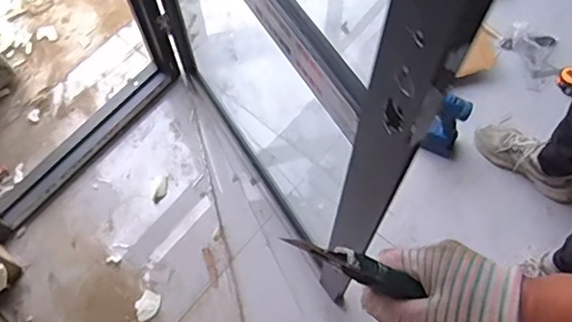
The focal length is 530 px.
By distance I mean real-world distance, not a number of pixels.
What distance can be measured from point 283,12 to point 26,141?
1.224 m

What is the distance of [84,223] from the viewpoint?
58.93 inches

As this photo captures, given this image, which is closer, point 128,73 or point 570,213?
point 570,213

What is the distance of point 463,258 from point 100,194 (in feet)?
4.246

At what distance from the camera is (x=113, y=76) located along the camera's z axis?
5.582ft

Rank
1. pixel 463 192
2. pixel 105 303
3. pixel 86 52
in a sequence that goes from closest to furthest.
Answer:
pixel 105 303 < pixel 463 192 < pixel 86 52

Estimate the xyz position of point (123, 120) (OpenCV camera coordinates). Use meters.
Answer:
(-0.490, -0.122, 1.605)

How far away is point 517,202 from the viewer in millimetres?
1531

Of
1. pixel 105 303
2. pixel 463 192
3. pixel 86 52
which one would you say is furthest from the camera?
pixel 86 52

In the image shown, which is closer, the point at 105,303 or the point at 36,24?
the point at 105,303

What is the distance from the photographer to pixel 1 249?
140.2 centimetres

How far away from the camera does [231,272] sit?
142.1 cm

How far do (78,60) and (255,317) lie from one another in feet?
3.286

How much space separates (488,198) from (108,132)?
1134 mm

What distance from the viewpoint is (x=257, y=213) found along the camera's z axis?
149.6cm

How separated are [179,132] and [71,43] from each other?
50.5 cm

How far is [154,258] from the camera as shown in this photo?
1.457m

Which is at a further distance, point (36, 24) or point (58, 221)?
point (36, 24)

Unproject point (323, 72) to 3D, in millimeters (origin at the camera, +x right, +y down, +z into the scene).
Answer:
(44, -105, 632)

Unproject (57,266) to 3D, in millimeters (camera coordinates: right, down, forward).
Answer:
(-620, 286, 1449)

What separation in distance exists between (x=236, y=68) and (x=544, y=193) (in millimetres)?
1003

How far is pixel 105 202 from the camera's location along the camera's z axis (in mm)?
1517

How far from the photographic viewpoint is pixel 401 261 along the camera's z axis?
43.6cm
